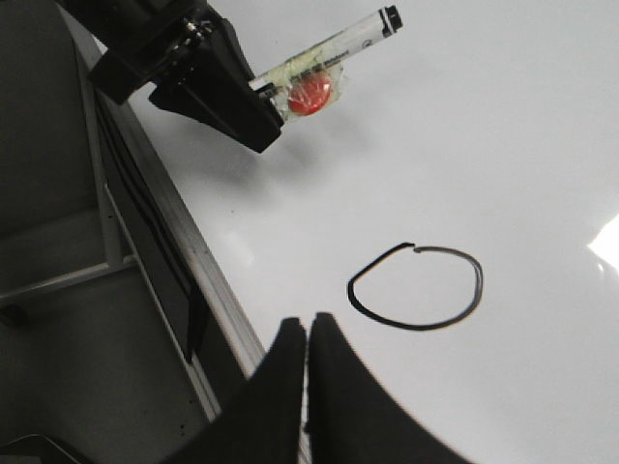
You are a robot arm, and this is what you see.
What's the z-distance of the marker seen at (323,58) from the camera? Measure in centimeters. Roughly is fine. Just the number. 27
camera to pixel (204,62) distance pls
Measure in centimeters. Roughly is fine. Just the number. 26
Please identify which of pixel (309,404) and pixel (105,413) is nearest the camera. pixel (309,404)
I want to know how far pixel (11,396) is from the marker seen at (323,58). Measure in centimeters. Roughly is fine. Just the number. 115
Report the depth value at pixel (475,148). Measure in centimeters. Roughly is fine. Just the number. 32
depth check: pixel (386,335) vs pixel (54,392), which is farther pixel (54,392)
